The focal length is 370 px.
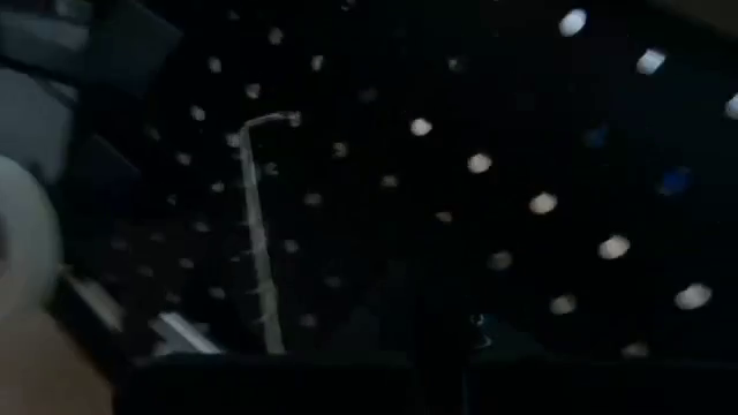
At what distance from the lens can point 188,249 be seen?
0.25 meters

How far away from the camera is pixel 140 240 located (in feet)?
0.89

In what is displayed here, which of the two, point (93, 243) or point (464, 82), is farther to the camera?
point (93, 243)

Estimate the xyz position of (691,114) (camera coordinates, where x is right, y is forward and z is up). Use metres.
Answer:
(0.115, 0.134, 0.034)

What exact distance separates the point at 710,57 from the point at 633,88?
2.3 centimetres

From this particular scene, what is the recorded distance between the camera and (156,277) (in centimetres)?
27.1

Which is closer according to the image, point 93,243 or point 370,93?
point 370,93

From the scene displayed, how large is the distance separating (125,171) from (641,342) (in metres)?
0.32

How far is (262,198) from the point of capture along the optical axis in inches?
8.72

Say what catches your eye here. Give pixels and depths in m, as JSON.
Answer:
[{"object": "long silver L-shaped key", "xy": [256, 231], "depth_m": 0.227}]

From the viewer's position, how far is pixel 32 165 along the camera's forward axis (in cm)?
30.5

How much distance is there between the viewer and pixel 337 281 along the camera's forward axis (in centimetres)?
21.0

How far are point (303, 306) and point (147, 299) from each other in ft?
0.46

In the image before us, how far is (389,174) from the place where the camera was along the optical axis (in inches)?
7.38

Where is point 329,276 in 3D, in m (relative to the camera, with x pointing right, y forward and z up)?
(-0.024, 0.212, -0.037)

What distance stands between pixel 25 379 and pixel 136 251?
114mm

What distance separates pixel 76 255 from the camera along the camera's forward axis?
1.010ft

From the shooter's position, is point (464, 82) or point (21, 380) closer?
point (464, 82)
